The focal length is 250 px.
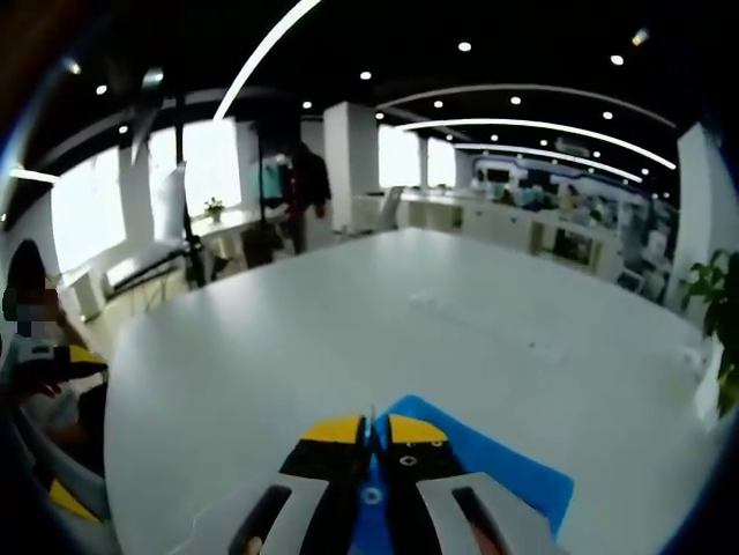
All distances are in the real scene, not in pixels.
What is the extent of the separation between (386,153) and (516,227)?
345.5 centimetres

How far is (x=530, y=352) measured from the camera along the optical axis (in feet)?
1.010

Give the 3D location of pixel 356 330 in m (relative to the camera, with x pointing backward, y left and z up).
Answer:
(-0.381, 0.025, -0.057)

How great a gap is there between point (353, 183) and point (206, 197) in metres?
2.402

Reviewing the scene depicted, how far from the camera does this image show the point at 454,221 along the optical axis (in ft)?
11.336

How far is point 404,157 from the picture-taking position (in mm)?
4751

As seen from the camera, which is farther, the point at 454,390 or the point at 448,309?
the point at 448,309

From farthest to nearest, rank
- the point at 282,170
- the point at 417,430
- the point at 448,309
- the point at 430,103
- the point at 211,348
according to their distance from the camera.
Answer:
the point at 430,103, the point at 282,170, the point at 448,309, the point at 211,348, the point at 417,430

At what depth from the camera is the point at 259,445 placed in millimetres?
193

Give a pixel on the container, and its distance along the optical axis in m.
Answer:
(509, 472), 0.132 m

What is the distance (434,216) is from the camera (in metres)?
3.272

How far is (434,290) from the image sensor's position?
49.9 centimetres

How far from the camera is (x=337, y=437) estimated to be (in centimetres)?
8.1

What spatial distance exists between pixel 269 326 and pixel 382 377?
0.221 meters

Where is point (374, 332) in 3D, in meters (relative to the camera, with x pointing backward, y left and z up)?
(-0.375, -0.004, -0.060)

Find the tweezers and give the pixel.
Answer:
[373, 437]

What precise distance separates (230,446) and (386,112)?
15.987 ft

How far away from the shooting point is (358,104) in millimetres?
2927

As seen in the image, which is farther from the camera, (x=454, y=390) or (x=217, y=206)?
(x=217, y=206)
